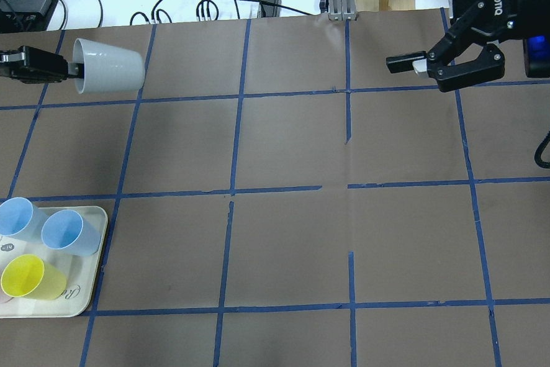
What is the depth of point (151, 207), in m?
0.890
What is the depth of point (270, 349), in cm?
76.2
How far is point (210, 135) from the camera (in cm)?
95.4
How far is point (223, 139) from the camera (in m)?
0.946
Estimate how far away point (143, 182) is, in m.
0.913
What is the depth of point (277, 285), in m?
0.807
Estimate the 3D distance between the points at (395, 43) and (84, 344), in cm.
90.2
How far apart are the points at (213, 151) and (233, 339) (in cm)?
39.6
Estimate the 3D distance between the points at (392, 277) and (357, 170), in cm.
23.3
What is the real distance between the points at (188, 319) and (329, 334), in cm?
26.1
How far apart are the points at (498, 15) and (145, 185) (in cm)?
77.3
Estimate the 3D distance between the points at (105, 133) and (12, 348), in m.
0.462
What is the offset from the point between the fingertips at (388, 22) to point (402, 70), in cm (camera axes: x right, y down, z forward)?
1.0, 5.3, -2.1
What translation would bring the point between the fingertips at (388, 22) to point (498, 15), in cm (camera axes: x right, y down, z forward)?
9.0, 1.3, -4.9
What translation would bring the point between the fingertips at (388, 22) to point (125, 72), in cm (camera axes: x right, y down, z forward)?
-36.1, -0.9, 20.6
